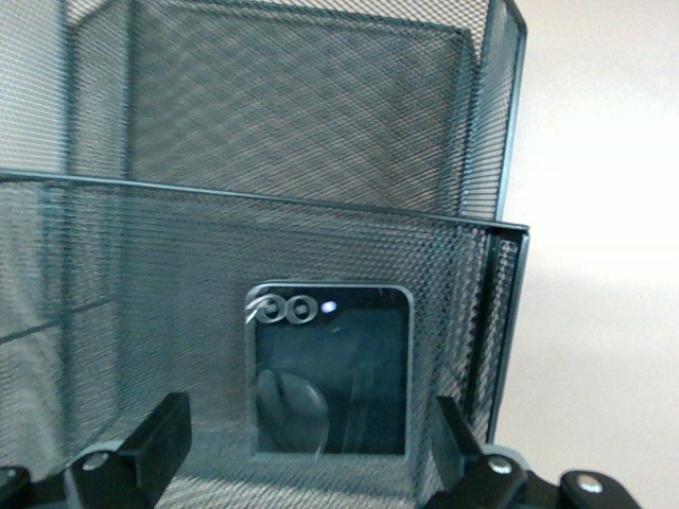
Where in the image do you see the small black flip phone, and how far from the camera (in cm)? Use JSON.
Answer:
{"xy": [329, 371], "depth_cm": 18.4}

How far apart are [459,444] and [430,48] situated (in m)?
0.27

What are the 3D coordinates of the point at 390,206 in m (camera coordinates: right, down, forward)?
(0.037, -0.038, 0.312)

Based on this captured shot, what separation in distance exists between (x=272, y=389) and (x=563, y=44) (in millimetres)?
312

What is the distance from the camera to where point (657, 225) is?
1.040ft

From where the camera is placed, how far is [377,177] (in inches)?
12.18

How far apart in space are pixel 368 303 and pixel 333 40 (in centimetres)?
21.0

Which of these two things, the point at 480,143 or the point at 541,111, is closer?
the point at 480,143

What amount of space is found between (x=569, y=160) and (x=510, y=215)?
6.0cm

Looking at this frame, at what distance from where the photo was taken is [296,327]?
182 mm

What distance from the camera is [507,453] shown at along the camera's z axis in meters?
0.11

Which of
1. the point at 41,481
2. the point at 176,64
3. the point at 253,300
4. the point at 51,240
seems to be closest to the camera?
the point at 41,481

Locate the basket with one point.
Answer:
(317, 202)

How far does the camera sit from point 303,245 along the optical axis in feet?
1.02

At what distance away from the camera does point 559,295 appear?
324mm

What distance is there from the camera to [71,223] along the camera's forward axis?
0.833 feet

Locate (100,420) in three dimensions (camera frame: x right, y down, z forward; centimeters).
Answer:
(-18.2, 12.4, 30.6)

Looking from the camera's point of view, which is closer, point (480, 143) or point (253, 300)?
point (253, 300)

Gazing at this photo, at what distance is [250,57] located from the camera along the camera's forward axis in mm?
295
